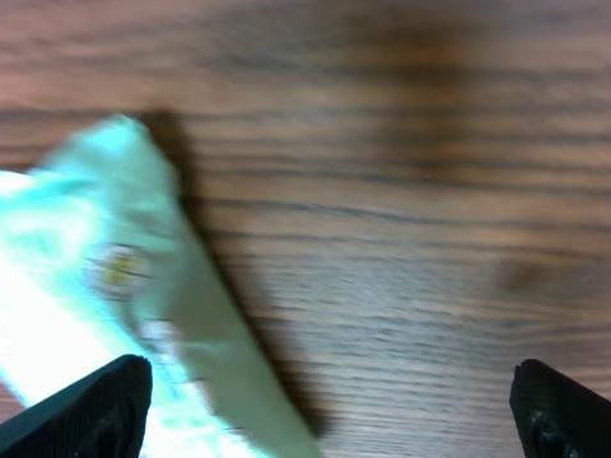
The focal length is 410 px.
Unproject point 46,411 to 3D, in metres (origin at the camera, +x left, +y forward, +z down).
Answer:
(0.042, 0.069, 0.029)

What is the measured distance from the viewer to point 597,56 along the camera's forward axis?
0.267 feet

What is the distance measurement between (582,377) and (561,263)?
4.0 centimetres

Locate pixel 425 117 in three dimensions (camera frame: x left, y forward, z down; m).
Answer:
(-0.028, 0.093, -0.026)

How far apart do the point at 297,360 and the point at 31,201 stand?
0.085 m

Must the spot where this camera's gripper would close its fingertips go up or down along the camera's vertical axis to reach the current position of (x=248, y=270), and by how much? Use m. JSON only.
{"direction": "up", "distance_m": 0.023}

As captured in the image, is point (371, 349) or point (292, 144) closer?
point (292, 144)

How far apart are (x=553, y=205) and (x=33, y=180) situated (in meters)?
0.129

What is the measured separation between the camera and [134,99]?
104mm

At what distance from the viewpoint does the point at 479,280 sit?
0.355ft

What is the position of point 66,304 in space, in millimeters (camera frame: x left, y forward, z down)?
(63, 113, 20)

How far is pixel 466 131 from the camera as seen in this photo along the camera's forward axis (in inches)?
3.65

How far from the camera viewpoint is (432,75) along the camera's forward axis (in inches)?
3.51

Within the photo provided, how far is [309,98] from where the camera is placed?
0.096 m

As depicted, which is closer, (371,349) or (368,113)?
(368,113)

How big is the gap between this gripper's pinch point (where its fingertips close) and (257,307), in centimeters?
3.8

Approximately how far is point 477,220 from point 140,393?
0.089m

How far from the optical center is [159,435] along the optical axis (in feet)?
0.401

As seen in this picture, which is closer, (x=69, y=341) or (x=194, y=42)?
(x=194, y=42)

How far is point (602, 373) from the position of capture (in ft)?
0.373

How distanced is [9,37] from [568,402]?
0.474 feet

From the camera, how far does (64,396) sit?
0.075 m

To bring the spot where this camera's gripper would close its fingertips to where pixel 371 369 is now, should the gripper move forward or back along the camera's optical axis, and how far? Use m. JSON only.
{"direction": "forward", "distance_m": 0.033}

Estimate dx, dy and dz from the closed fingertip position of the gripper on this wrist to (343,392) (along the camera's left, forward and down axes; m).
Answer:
(-0.006, 0.040, 0.019)

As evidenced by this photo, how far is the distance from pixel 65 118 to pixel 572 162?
12.5 cm
